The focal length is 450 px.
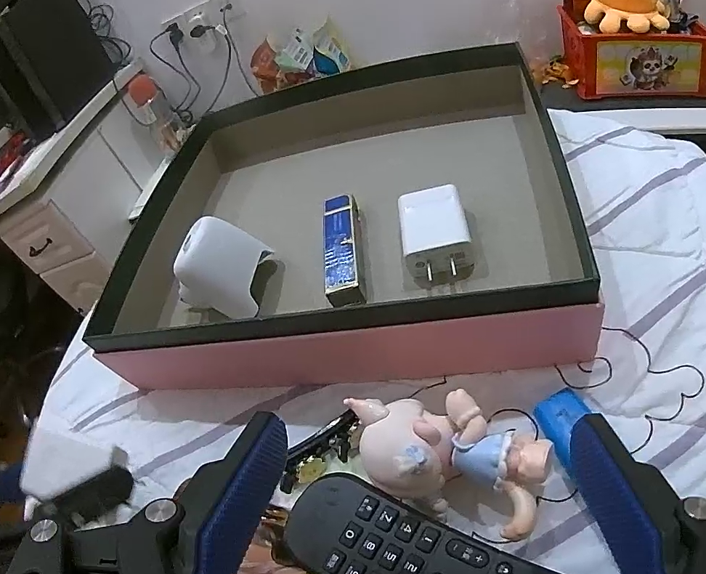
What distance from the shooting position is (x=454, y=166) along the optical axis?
30.0cm

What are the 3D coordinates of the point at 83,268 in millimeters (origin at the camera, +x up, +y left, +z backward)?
(54, 708, -1019)

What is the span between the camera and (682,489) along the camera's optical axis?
0.133m

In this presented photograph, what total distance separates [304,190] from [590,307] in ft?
0.781

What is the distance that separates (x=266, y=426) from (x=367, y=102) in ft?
0.992

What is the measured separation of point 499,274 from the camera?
231mm

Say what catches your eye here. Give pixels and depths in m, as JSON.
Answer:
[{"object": "pink box", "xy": [362, 344], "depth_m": 0.196}]

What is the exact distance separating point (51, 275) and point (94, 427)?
1.019m

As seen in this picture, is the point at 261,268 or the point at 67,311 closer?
the point at 261,268

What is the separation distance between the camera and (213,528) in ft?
0.242

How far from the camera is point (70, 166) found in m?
0.898

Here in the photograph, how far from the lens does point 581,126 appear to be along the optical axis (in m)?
0.288

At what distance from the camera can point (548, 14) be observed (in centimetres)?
86.2

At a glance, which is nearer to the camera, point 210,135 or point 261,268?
point 261,268

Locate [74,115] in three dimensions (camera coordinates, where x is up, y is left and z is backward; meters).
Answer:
(0.435, 0.734, -0.931)

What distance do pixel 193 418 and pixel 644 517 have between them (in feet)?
0.785

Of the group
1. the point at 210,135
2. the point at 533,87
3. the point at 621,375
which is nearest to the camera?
the point at 621,375

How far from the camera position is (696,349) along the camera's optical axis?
16.4 centimetres
